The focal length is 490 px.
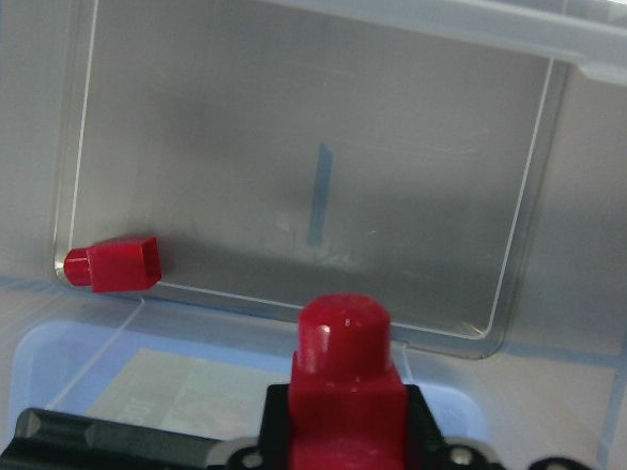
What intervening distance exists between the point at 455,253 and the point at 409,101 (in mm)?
111

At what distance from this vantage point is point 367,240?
351mm

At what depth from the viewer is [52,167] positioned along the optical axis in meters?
0.346

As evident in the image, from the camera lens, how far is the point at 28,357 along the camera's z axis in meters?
0.339

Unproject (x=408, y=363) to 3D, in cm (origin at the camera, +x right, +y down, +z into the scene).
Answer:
(6.8, 9.2, 35.4)

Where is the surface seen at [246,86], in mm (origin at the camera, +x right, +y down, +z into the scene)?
(-45, -101, 335)

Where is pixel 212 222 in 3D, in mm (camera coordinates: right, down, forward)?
(-72, -9, 350)

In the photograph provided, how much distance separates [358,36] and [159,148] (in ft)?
0.510

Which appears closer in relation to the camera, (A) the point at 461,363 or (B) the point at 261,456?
(B) the point at 261,456

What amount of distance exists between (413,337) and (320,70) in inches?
7.90

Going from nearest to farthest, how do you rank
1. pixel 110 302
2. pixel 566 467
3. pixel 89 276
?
pixel 566 467, pixel 89 276, pixel 110 302

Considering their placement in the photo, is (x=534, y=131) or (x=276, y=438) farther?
(x=534, y=131)

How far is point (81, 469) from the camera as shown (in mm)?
197

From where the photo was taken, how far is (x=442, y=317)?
0.360 metres

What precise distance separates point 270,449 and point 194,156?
259 mm

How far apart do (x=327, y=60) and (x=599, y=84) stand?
0.184 metres

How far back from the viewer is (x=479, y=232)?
35.0 cm

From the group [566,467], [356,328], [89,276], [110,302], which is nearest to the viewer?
[566,467]

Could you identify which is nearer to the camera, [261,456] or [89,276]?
[261,456]

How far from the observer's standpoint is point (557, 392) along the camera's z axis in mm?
368

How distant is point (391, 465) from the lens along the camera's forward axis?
13.7 cm

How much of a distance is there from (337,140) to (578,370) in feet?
0.800

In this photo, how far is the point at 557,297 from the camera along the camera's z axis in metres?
0.356
